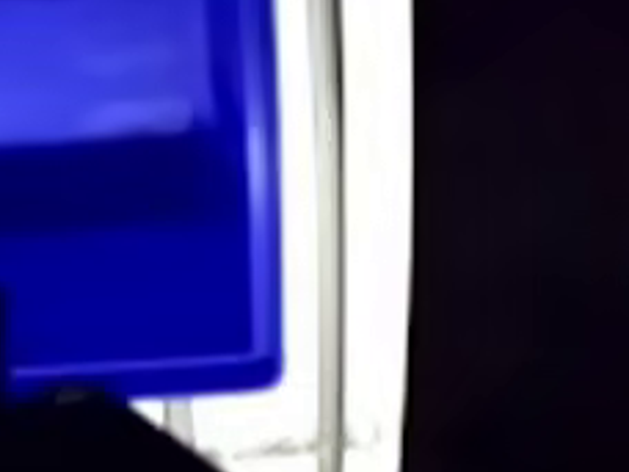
**Question:** Which is more close to camera, the spot at 525,401 or the spot at 122,374?
**Answer:** Depth-wise, of the spot at 525,401 and the spot at 122,374, the nearer is the spot at 122,374.

**Question:** Need depth of the spot at 616,125 from the camera.
**Answer:** The estimated depth of the spot at 616,125 from the camera is 1334 millimetres.

**Question:** Would the spot at 177,371 be more than 500 millimetres from the camera in this shot? Yes or no?
**Answer:** no

**Question:** The spot at 528,313 and the spot at 175,128: which is further from the camera?
**Answer:** Measured from the camera, the farther of the spot at 528,313 and the spot at 175,128 is the spot at 528,313.

**Question:** Determine the distance from the spot at 177,371 to the spot at 70,258.
**Answer:** The vector from the spot at 177,371 to the spot at 70,258 has a length of 56 millimetres.

**Question:** Judging from the image, how far is the spot at 616,125 from the spot at 175,128?
**Answer:** The estimated distance from the spot at 175,128 to the spot at 616,125 is 1137 millimetres.

**Question:** Range to the spot at 70,258?
**Answer:** The z-distance from the camera to the spot at 70,258 is 281 millimetres.

**Question:** What's the length of the vector from the spot at 528,313 to the spot at 525,401?
**Answer:** The straight-line distance between the spot at 528,313 and the spot at 525,401 is 151 millimetres.

